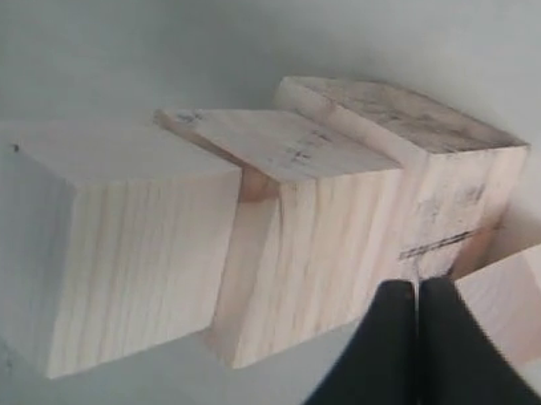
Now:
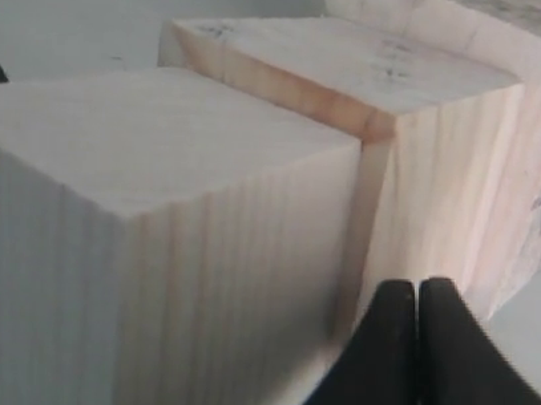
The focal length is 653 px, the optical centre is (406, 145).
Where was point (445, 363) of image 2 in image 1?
on the gripper
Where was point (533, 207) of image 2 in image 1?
[400, 259]
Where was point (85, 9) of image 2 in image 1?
[121, 98]
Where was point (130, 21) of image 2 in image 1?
[154, 110]
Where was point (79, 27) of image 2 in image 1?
[114, 112]
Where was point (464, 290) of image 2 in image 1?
[352, 317]
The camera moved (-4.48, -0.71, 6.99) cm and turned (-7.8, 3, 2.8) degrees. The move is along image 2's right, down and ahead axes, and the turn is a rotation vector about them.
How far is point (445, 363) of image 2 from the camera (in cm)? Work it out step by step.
Match in image 1: it moves with the camera, so can't triangulate
Depth by eye ≈ 8.7 cm
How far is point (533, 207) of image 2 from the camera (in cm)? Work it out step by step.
Match in image 1: (400, 259)
Lens distortion: small
Corrected for the turn = (400, 259) rotated by (7.8, -3, -2.8) degrees = (369, 170)
Parallax in x = 369 - 533 = -164 px
Pixels from centre = 369 - 406 = -37 px
Depth = (focal length * move right - pixels from centre * move ahead) / parallax = (653 * (-4.48) - (-37) * 6.99) / (-164) = (-2925.44 - (-258.63)) / (-164) = -2666.81 / (-164) = 16.3 cm
